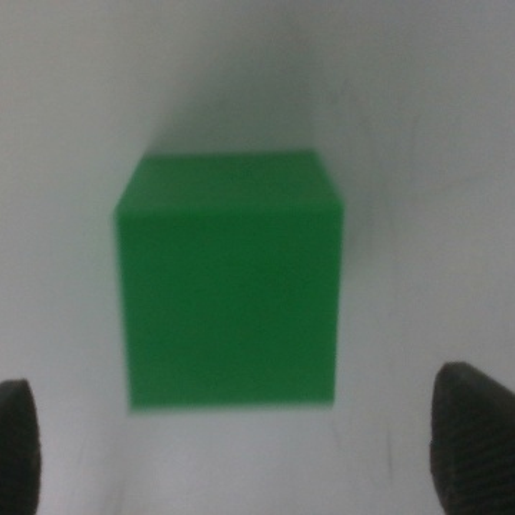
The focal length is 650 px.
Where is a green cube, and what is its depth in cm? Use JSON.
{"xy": [231, 279], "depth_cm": 13.8}
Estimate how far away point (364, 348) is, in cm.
19.9
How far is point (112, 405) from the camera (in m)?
0.207
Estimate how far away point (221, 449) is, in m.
0.212
